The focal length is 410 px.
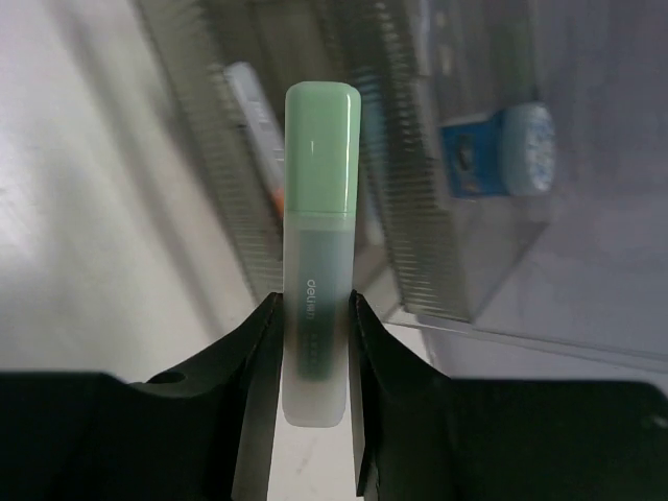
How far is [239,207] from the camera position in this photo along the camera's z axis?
21.9 centimetres

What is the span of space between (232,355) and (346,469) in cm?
39.9

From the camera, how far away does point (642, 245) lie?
0.344 m

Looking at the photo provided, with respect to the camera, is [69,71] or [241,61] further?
[241,61]

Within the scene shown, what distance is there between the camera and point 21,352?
213 millimetres

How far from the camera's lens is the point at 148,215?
10.30 inches

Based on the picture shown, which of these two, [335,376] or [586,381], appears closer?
[586,381]

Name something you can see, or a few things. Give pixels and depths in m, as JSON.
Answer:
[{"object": "chunky pale-green marker", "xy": [320, 208], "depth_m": 0.124}, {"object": "blue-and-white roll", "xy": [505, 157], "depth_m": 0.281}]

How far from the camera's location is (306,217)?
0.125 metres

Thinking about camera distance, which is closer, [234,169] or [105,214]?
[234,169]

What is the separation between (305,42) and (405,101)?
0.073 m

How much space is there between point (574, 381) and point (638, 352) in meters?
0.471

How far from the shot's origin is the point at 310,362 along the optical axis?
0.134m

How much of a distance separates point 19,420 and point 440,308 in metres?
0.257

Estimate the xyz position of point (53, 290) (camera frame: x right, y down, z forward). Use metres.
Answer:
(-0.155, 0.019, 0.223)

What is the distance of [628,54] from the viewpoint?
28.0 centimetres

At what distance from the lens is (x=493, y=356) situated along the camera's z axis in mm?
527

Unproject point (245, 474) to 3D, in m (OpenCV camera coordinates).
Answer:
(-0.017, 0.042, 0.078)
